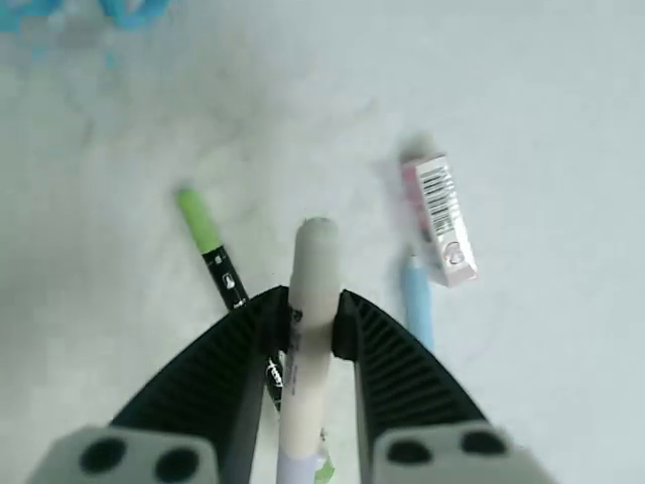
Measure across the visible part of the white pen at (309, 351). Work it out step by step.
Actual span ≈ 1.3 cm
Edges: (289, 349), (331, 354)
Apparent span = sqrt((331 - 289)^2 + (354 - 349)^2) = 42 px
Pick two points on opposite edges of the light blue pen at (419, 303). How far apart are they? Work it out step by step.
Actual span ≈ 1.2 cm
Edges: (404, 305), (431, 302)
Apparent span = sqrt((431 - 404)^2 + (305 - 302)^2) = 27 px
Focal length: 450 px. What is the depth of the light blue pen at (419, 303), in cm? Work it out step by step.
Depth = focal length * actual span / apparent span = 450 * 1.2 / 27 = 20.0 cm
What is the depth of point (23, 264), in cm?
17.6
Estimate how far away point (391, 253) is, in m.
0.207
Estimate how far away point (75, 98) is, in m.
0.173
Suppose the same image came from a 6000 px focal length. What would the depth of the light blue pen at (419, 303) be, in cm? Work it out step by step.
Depth = focal length * actual span / apparent span = 6000 * 1.2 / 27 = 266.7 cm
